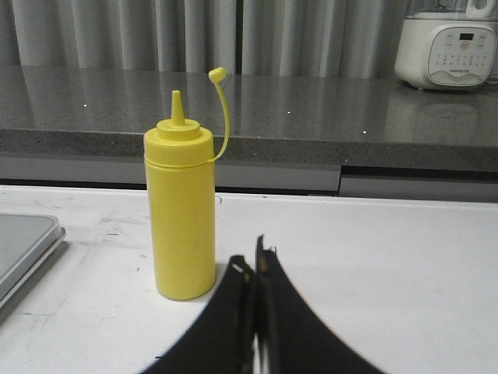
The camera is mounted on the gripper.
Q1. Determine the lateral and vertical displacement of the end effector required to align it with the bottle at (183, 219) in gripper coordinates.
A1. The gripper should go 0.061 metres left and 0.084 metres down.

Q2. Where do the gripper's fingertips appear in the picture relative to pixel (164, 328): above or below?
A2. The gripper's fingertips appear above pixel (164, 328) in the picture.

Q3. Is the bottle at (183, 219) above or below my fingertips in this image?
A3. In the image, the bottle at (183, 219) is above the fingertips.

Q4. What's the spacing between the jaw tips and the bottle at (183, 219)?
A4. My estimate: 0.234 metres.

